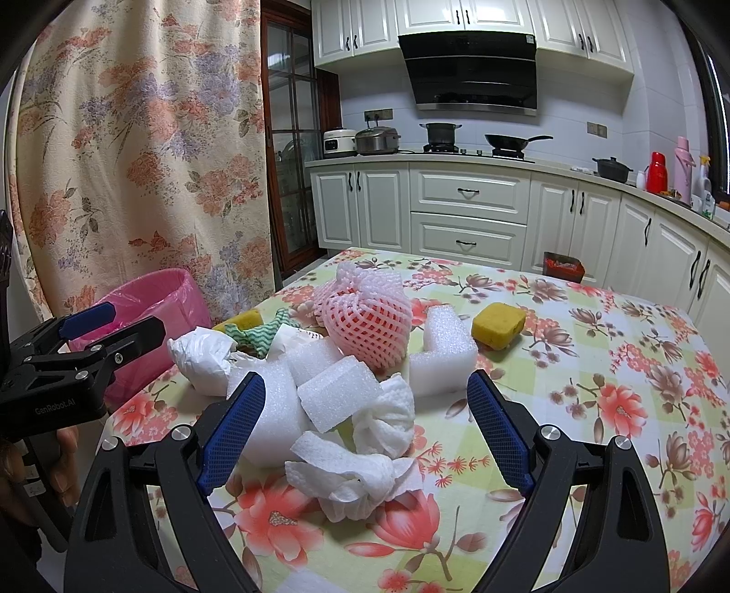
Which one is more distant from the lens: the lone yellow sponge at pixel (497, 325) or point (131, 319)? point (131, 319)
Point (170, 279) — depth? roughly 429mm
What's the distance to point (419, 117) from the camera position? roughly 1822mm
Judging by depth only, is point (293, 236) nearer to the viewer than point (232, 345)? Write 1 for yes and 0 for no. 0
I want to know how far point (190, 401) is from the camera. roughly 260mm
